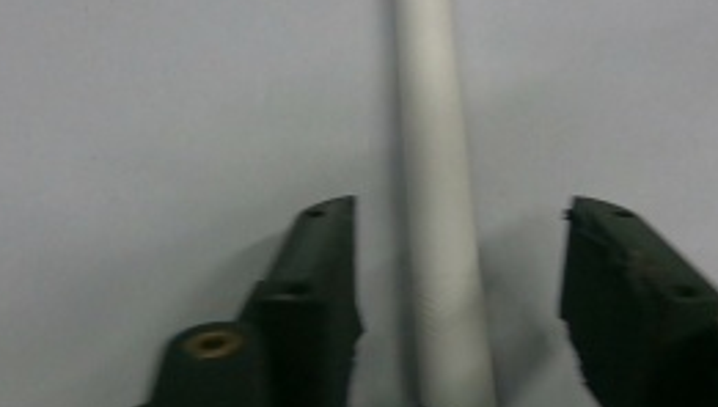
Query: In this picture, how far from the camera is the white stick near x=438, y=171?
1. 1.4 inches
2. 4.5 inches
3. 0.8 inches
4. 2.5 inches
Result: 2.
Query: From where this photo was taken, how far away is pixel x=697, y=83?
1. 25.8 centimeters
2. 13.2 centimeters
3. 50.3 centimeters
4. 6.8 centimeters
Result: 2.
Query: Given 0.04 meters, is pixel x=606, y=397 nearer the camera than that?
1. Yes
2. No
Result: 2.
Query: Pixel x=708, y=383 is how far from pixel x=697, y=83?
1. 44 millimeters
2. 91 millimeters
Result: 2.
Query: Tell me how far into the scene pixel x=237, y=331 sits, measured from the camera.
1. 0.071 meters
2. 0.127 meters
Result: 1.
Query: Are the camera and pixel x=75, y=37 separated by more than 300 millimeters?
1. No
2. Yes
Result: 1.
